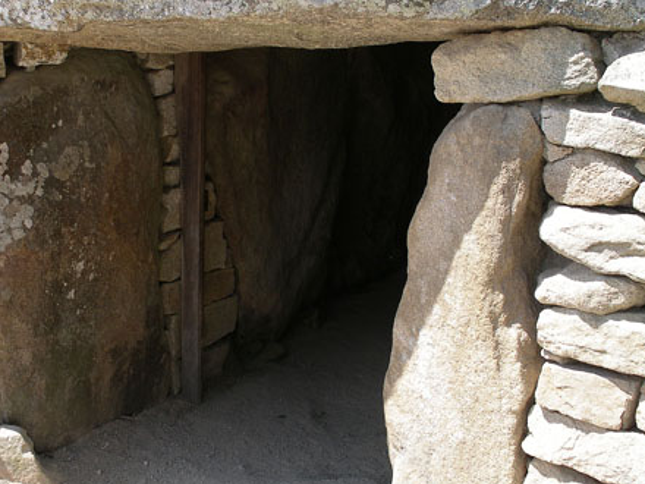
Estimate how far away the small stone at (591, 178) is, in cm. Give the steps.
Endpoints: (542, 179), (638, 179)
Actual span: about 26.2 cm
Span in the image = 638 - 542 = 96 px
Focal length: about 940 px
Depth = focal length * actual span / span in the image = 940 * 26.2 / 96 = 256.5 cm
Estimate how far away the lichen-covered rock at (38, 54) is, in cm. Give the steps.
Endpoints: (14, 50), (68, 55)
Actual span: about 18.2 cm
Span in the image = sqrt((68 - 14)^2 + (55 - 50)^2) = 54 px
Depth = focal length * actual span / span in the image = 940 * 18.2 / 54 = 316.8 cm
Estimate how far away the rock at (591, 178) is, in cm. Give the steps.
Endpoints: (542, 179), (638, 179)
Actual span: about 26.2 cm
Span in the image = 638 - 542 = 96 px
Depth = focal length * actual span / span in the image = 940 * 26.2 / 96 = 256.5 cm
